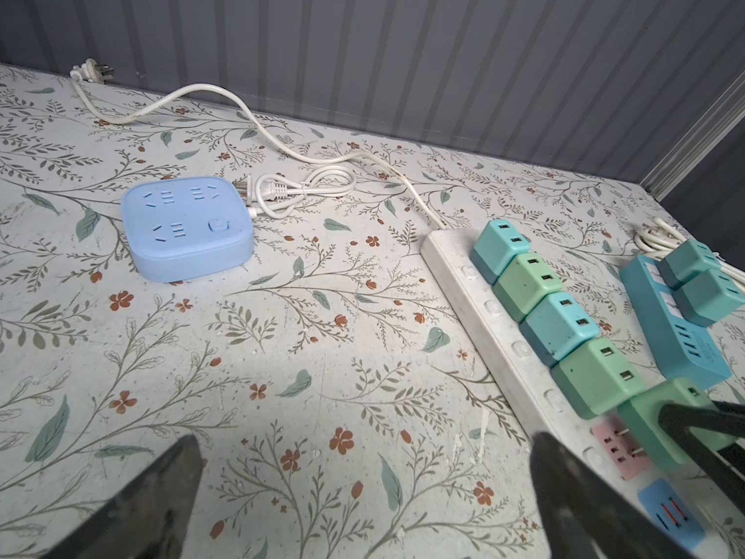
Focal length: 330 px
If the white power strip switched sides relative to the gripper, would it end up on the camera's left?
yes
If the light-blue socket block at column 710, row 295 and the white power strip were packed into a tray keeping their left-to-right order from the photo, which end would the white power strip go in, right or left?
left
